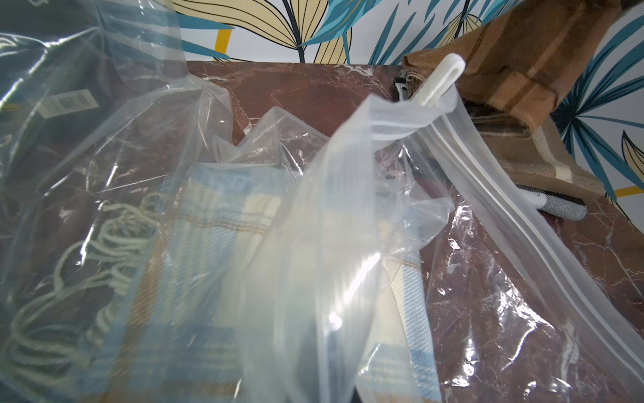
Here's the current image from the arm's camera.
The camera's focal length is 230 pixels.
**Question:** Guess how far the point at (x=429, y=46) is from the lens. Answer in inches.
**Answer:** ~22.1in

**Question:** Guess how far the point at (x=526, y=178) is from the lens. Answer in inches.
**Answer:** ~13.7in

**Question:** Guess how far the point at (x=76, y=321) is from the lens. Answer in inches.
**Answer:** ~6.1in

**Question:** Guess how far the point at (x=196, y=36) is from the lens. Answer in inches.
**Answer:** ~13.8in

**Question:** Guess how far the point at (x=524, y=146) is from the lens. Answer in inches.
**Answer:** ~15.1in

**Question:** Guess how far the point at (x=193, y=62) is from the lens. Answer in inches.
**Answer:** ~13.7in

